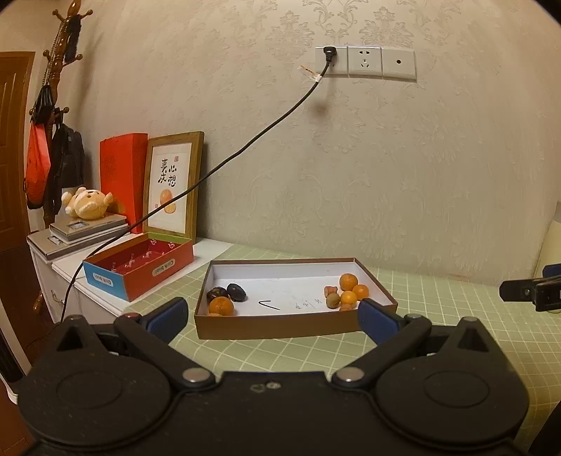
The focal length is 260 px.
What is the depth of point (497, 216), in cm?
47.3
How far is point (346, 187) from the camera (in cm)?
62.3
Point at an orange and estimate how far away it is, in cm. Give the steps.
Location: (221, 304)
Edges: (209, 303), (234, 307)
Apparent size = sqrt((234 - 209)^2 + (307 - 303)^2) = 25 px
Real size: about 4.0 cm
Distance = focal length * real size / apparent size = 260 * 4.0 / 25 = 41.6 cm
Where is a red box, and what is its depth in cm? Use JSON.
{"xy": [121, 154], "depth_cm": 78.0}
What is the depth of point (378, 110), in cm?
53.5
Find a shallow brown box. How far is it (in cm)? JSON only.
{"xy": [285, 303], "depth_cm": 47.3}
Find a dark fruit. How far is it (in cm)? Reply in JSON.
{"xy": [236, 293], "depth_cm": 46.5}
